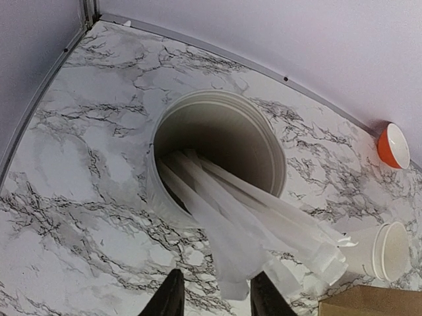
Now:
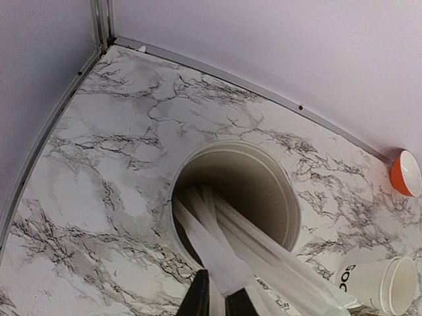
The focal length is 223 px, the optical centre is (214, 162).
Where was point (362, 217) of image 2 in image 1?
[350, 186]
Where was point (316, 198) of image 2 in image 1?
[303, 165]
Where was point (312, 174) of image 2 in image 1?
[298, 141]
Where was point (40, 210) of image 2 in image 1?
[26, 182]
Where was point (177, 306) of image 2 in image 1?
[166, 275]
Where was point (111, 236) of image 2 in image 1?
[97, 203]
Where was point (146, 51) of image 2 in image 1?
[131, 26]
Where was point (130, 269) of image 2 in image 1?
[116, 237]
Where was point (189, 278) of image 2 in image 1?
[177, 245]
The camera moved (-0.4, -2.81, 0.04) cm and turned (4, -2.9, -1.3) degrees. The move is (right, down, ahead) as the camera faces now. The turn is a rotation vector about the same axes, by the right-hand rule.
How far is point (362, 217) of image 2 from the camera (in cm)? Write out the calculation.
Same point in image 1: (350, 186)
Lens distortion: too large to triangulate
Depth ≈ 37.3 cm
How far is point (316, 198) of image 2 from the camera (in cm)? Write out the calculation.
Same point in image 1: (303, 165)
Lens distortion: too large to triangulate
Depth ≈ 35.6 cm
